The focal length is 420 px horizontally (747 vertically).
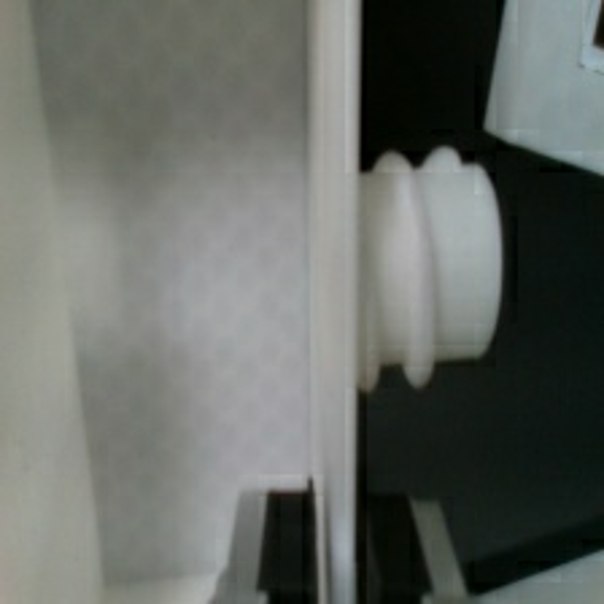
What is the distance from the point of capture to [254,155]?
0.100 m

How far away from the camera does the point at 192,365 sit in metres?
0.109

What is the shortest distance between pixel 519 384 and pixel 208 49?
0.314 feet

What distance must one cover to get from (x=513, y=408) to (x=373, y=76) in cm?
6.7

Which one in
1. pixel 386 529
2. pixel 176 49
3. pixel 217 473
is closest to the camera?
pixel 386 529

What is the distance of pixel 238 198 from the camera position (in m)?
0.102

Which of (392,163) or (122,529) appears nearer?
(392,163)

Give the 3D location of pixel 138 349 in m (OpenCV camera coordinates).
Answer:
(-0.042, 0.007, 0.107)

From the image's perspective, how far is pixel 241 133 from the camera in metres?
0.099

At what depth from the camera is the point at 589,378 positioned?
0.398 ft

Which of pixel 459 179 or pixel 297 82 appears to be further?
pixel 297 82

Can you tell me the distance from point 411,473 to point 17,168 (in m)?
0.105

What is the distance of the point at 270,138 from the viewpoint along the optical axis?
10.0cm

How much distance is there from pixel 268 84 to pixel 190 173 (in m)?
0.022

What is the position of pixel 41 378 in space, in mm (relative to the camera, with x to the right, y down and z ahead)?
(-57, 10, 92)

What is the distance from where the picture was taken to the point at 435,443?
12.1 centimetres

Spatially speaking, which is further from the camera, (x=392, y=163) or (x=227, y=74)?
(x=227, y=74)

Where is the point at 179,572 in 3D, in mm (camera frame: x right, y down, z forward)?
(-36, 44, 120)

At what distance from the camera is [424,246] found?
6.8 centimetres

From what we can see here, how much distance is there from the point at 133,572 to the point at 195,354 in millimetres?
41

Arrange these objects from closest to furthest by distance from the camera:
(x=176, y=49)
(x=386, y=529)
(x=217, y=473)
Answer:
1. (x=386, y=529)
2. (x=176, y=49)
3. (x=217, y=473)

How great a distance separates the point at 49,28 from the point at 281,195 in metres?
0.054

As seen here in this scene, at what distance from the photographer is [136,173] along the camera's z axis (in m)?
0.099
